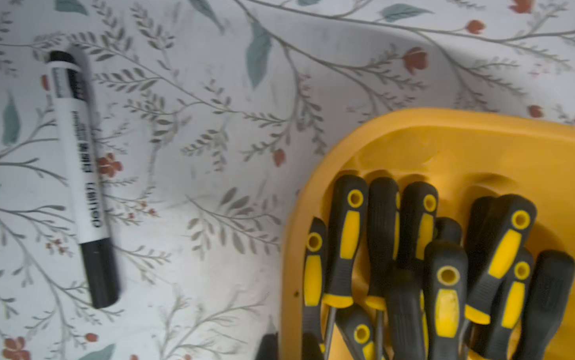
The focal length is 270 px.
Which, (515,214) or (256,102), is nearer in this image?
(515,214)

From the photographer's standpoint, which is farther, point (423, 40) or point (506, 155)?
point (423, 40)

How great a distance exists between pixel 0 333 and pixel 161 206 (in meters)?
0.127

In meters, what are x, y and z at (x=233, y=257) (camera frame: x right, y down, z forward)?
(-0.034, 0.045, 0.162)

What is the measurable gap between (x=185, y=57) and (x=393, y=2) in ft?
0.436

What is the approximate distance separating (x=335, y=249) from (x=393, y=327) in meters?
0.038

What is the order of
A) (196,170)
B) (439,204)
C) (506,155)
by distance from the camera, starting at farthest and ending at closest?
(196,170), (439,204), (506,155)

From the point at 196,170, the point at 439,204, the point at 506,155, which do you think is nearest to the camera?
the point at 506,155

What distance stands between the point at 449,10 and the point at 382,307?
17.1 cm

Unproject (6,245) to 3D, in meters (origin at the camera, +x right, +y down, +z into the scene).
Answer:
(-0.179, 0.039, 0.164)

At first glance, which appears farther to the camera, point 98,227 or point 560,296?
point 98,227

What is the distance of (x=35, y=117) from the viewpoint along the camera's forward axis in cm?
16.9

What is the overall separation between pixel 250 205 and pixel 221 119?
0.174 feet

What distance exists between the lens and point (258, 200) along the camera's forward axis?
16.4 cm

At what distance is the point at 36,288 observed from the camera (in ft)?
0.532

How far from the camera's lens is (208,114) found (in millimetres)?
167

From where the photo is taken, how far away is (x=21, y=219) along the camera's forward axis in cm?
16.5

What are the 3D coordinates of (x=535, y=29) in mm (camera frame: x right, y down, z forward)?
(153, -86, 171)

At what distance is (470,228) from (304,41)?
13.6 centimetres

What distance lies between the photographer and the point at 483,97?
168mm

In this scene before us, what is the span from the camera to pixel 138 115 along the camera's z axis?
168mm

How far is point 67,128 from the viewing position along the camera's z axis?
0.154 m

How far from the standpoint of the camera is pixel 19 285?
16.2cm
